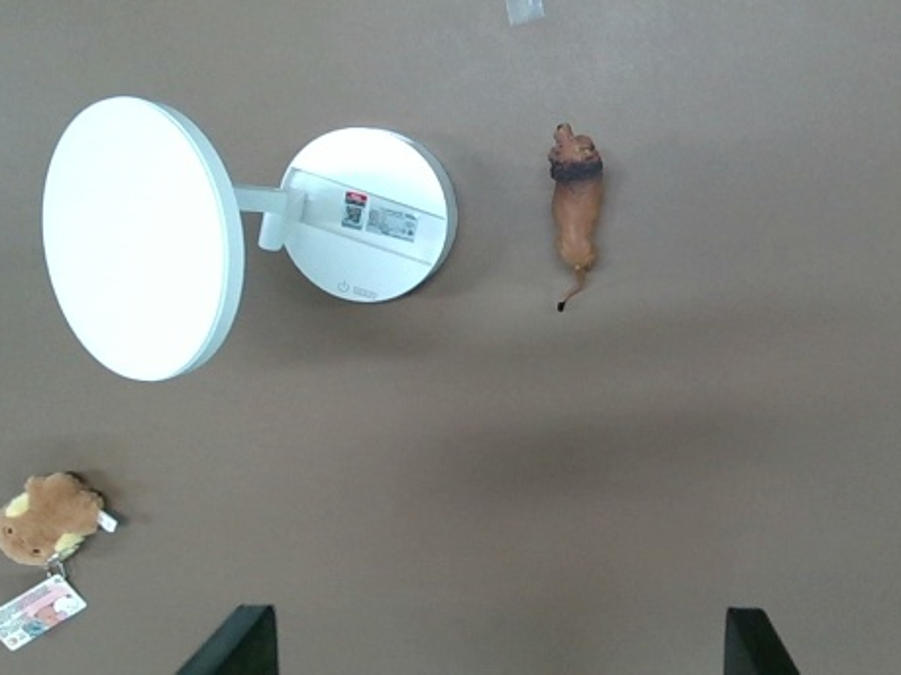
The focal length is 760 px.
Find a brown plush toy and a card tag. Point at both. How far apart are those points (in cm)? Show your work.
Brown plush toy: pixel (42, 526), depth ≈ 59.1 cm
Card tag: pixel (50, 603), depth ≈ 63.9 cm
Offset across the image ≈ 8.1 cm
Depth offset = 63.9 - 59.1 = 4.8 cm
Distance = √(offset across the image² + depth offset²) = √(8.1² + 4.8²) = 9.4 cm
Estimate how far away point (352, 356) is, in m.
0.57
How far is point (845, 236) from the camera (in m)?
0.53
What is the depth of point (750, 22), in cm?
50.3
